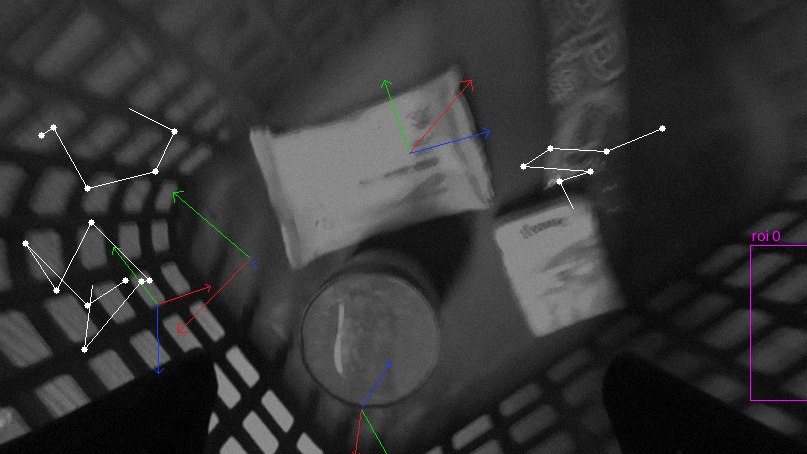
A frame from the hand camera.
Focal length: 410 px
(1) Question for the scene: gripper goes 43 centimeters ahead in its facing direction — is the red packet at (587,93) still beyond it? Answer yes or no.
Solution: No
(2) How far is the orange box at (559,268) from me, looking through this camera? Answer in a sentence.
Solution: The orange box at (559,268) has a depth from the camera of 23.4 centimeters.
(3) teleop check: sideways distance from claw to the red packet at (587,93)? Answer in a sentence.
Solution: The left/right gap between the gripper fingers and the red packet at (587,93) measures 10.6 centimeters right.
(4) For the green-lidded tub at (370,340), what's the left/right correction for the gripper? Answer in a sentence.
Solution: With respect to the gripper tips, the lateral displacement of the green-lidded tub at (370,340) is 1.6 centimeters left.
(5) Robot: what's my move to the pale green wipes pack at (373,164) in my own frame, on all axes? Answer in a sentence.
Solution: The three-part move needed to put the fingertips on the pale green wipes pack at (373,164) is 2.0 centimeters left, 0.0 centimeters up and 15.9 centimeters forward.
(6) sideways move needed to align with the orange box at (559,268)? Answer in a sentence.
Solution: The side offset from the fingertips to the orange box at (559,268) works out to 8.7 centimeters right.
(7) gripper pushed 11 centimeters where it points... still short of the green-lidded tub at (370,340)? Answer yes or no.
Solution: No
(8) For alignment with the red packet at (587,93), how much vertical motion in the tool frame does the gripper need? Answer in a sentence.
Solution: In the gripper frame, the vertical correction needed to align with the red packet at (587,93) is 3.7 centimeters up.
